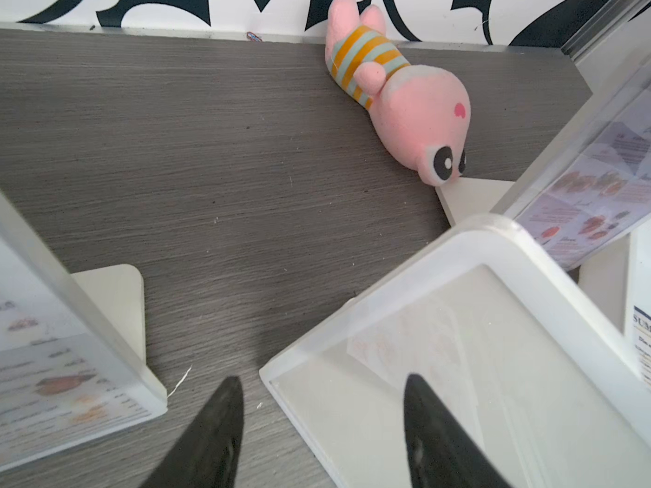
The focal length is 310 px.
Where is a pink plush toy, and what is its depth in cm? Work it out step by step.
Pixel: (416, 103)
Edge pixels: (327, 30), (462, 150)
Apparent size = √((462 - 327)² + (150 - 30)²) = 181 px
True size ≈ 18.5 cm
Depth = focal length × true size / apparent size = 310 × 18.5 / 181 = 31.7 cm
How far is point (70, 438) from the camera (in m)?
0.187
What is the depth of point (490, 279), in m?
0.091
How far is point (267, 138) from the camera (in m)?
0.330
